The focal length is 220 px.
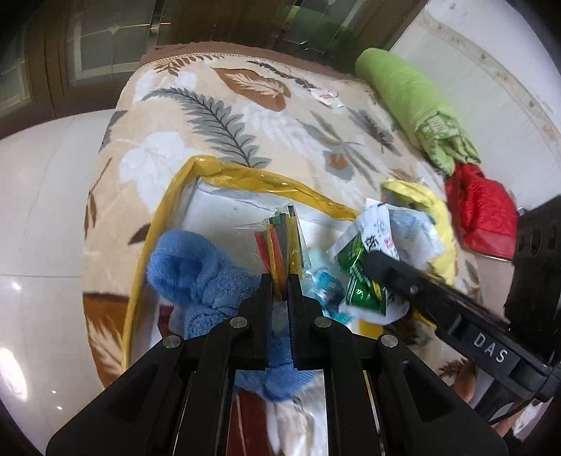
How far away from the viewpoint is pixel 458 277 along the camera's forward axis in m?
0.351

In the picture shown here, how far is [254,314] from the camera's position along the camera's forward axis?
86 millimetres

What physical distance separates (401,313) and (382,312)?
1.6cm

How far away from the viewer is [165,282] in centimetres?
11.2

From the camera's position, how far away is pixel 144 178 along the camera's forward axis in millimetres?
181

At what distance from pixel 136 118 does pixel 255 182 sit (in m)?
0.196

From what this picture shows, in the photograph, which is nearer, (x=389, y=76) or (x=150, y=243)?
(x=150, y=243)

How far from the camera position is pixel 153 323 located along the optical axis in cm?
12.9

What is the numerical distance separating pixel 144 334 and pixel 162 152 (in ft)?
0.586

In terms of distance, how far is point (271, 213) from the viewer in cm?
21.2

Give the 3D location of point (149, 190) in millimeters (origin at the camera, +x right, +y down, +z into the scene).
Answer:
(-122, -38, 178)

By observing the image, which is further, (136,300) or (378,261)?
(378,261)

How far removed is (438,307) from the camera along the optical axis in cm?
8.1

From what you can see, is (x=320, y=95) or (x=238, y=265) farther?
(x=320, y=95)

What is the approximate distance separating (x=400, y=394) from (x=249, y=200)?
0.614 feet

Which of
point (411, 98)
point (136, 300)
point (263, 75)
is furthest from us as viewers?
point (411, 98)

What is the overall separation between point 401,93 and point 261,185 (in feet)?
1.730

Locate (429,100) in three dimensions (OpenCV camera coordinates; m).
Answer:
(0.361, -0.309, 0.352)

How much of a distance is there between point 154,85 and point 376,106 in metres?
0.557

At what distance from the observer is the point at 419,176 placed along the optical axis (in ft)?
1.411

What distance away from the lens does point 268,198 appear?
0.200 meters

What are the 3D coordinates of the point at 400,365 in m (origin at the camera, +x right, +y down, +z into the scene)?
(0.038, 0.042, 0.050)

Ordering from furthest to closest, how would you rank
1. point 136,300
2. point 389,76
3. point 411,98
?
point 389,76 → point 411,98 → point 136,300
